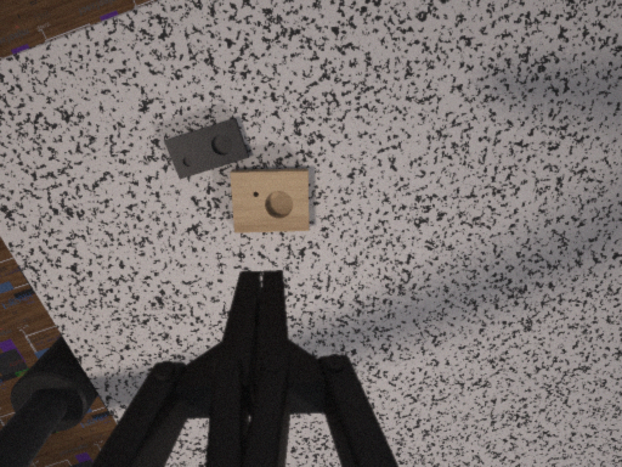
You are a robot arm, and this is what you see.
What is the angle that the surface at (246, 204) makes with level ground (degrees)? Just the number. 0
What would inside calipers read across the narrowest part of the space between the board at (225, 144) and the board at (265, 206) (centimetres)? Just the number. 0.8
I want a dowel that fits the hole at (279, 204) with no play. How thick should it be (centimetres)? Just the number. 3.0
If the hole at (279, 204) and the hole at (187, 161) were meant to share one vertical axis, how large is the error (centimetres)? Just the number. 10.6
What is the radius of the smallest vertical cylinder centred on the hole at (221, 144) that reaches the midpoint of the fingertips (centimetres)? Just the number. 6.2
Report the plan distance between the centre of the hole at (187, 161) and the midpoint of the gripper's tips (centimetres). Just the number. 9.7
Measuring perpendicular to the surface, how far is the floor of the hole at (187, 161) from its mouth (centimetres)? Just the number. 0.3
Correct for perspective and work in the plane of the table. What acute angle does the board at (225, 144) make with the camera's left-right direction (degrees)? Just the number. 17
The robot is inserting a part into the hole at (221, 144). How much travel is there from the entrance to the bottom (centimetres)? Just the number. 0.6
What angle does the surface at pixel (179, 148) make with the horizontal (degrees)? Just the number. 0
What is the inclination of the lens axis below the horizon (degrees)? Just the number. 72
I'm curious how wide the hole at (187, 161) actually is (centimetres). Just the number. 1.0
